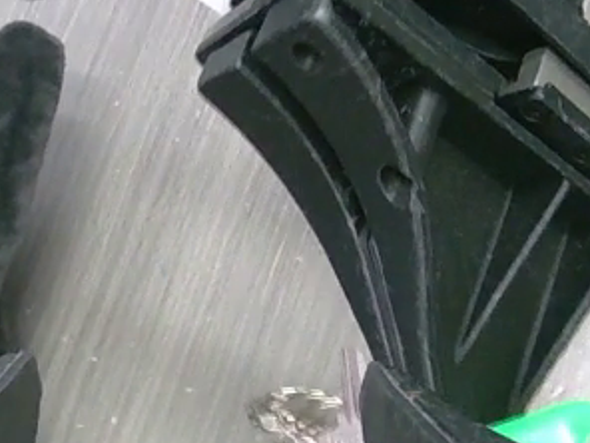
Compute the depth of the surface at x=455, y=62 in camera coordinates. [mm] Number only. 171
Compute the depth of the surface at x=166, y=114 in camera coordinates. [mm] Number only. 524
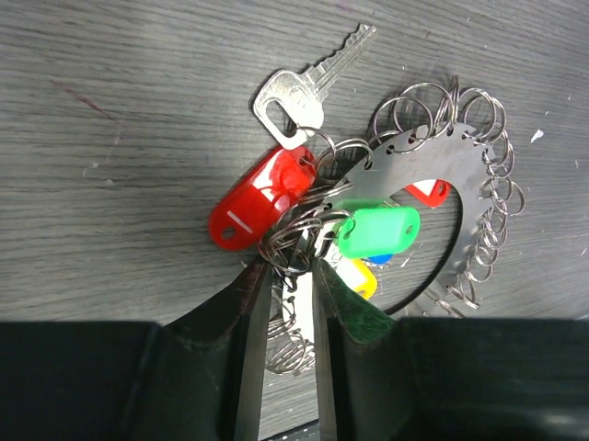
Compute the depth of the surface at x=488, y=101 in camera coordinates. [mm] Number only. 171
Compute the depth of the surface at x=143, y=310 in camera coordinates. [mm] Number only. 135
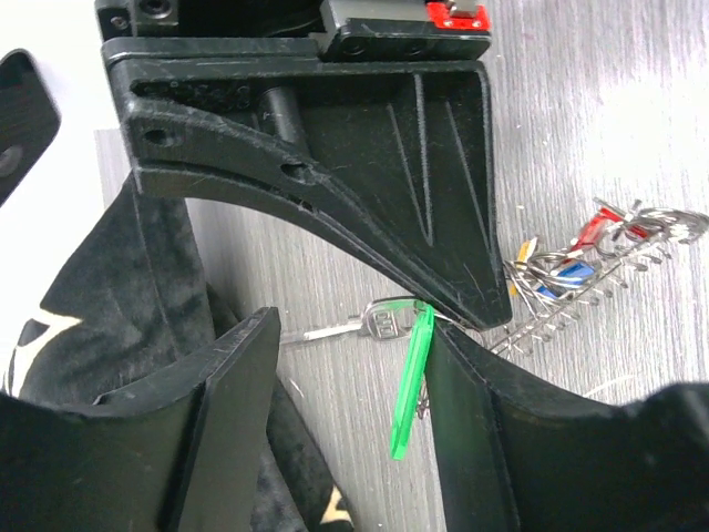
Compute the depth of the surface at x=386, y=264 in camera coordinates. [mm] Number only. 133
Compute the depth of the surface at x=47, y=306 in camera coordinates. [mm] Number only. 360
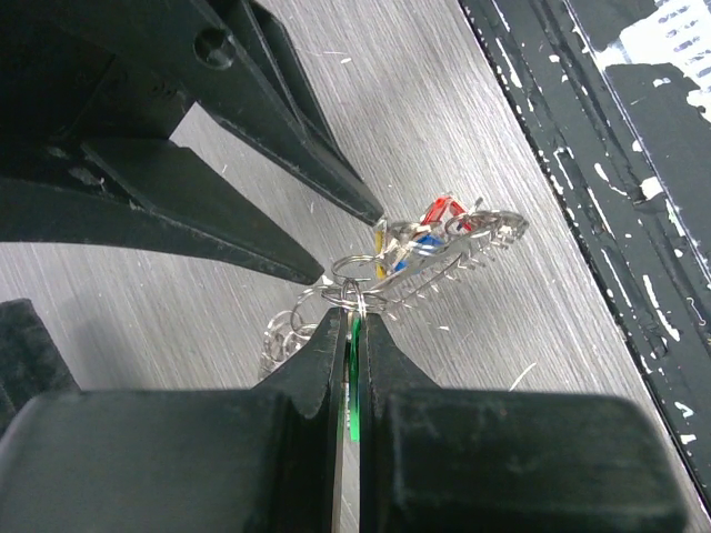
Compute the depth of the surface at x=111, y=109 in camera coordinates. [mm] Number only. 122
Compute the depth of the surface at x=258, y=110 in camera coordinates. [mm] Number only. 110
